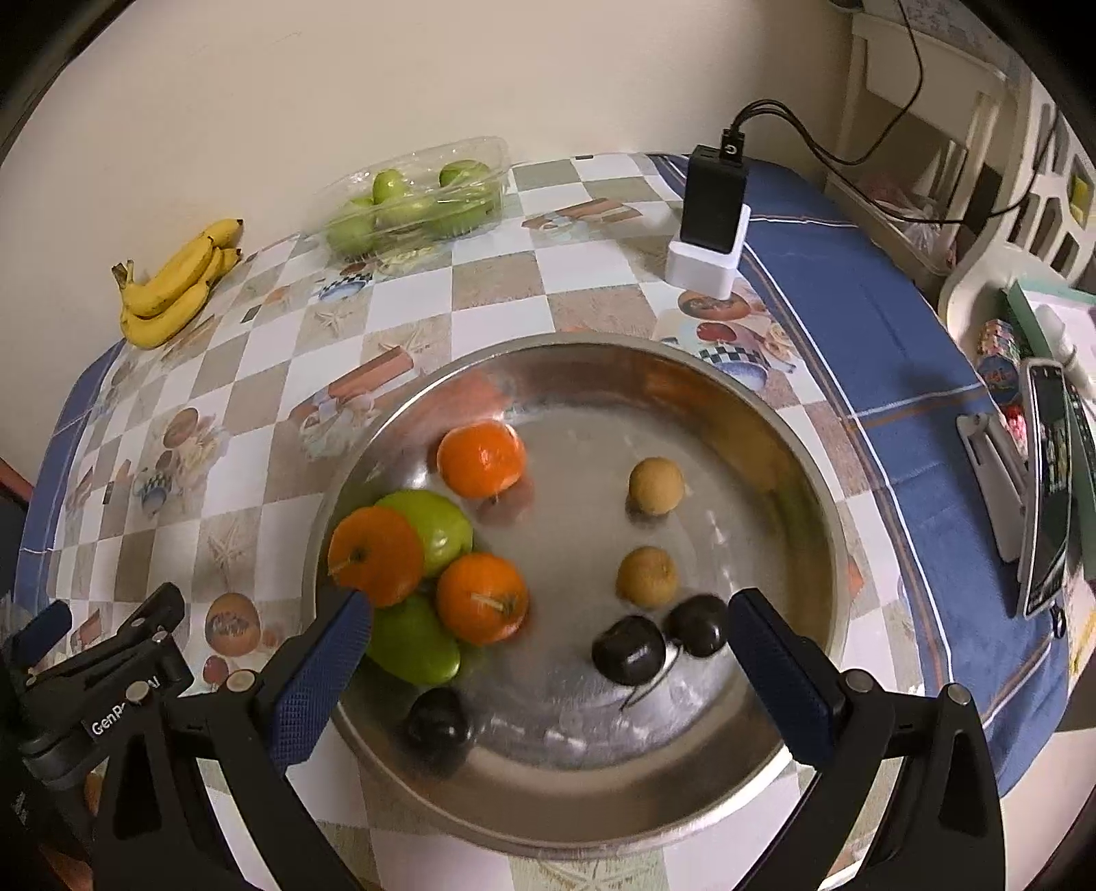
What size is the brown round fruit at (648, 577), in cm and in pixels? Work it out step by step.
Real size ≈ 2.4 cm
Edges: (635, 604), (662, 550)
Size in pixels = √((662 − 635)² + (604 − 550)²) = 60 px
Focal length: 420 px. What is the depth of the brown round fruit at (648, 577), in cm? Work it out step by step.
Depth = focal length × real size / size in pixels = 420 × 2.4 / 60 = 16.8 cm
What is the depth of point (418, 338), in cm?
26.3
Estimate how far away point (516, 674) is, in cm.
16.6
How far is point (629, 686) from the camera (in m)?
0.146
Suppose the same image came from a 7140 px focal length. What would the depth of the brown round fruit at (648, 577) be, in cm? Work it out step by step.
Depth = focal length × real size / size in pixels = 7140 × 2.4 / 60 = 285.6 cm
